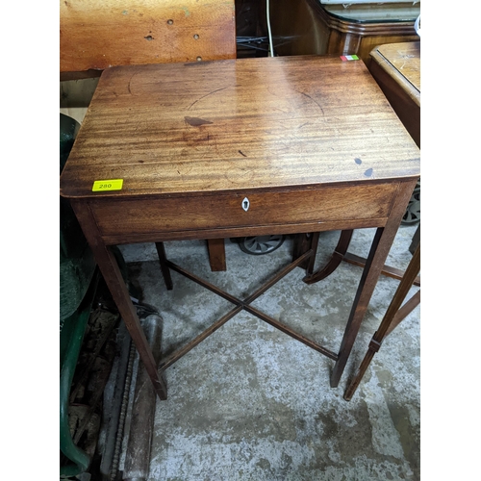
How far would I have to move to get from pixel (x=167, y=23) to the table apron at (x=240, y=216) in a straight line in meters? Tell me briefly. Answer: 0.532 metres
How far would I have to move to get from pixel (x=232, y=228) to pixel (x=396, y=131) in a straight line in meters? Tell me briefly. Answer: 0.289 metres
Which is nearest the camera out of the table apron at (x=240, y=216) and pixel (x=344, y=30)? Answer in a sentence. Answer: The table apron at (x=240, y=216) sits closer.
what is distance of pixel (x=167, y=23) to the camera
Measure in meters. Answer in a sentence. Answer: It's about 1.051 metres away.
So how far away from us is pixel (x=232, y=228) in this picture in meters? Tell me briefly. Answer: Somewhere near 0.764 metres.
Estimate the camera's range to pixel (x=396, y=131). Measure in meters. Answer in a sentence. Answer: I'd estimate 0.773 metres.
